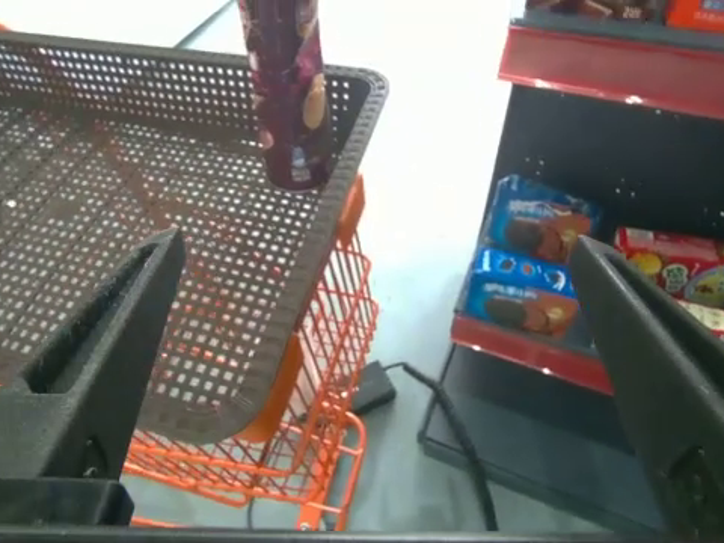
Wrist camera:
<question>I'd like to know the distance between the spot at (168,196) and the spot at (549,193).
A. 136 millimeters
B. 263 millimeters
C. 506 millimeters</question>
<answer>C.</answer>
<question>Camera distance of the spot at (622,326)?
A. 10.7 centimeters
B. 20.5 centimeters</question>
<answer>A.</answer>
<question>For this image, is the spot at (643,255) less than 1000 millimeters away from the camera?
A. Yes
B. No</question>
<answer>A.</answer>
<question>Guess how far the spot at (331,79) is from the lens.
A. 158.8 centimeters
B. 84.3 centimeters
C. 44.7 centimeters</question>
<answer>C.</answer>
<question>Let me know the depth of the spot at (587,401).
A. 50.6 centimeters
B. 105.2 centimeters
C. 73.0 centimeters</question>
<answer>B.</answer>
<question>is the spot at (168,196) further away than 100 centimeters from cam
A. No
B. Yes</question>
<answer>A.</answer>
